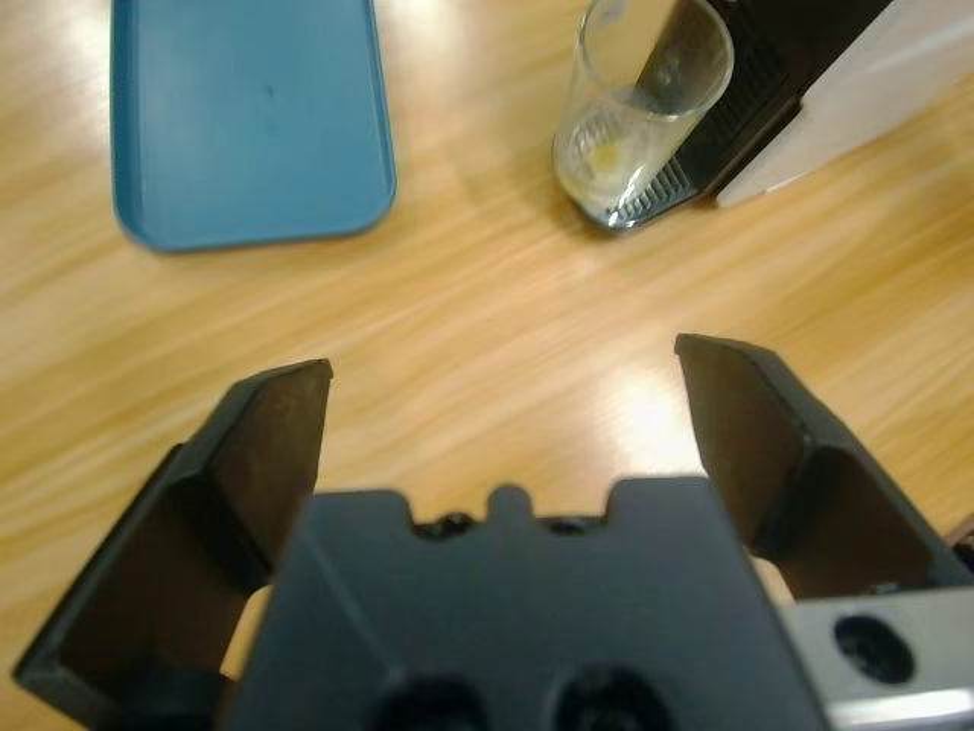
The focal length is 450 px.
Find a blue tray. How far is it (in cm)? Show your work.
Location: (251, 118)
Edges: (111, 125), (387, 125)
Size in the image = 387 - 111 = 276 px
Actual size: about 16.9 cm
Distance from the camera = focal length * actual size / size in the image = 450 * 16.9 / 276 = 27.6 cm
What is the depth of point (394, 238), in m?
0.289
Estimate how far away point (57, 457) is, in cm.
25.8
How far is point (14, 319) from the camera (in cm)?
26.4
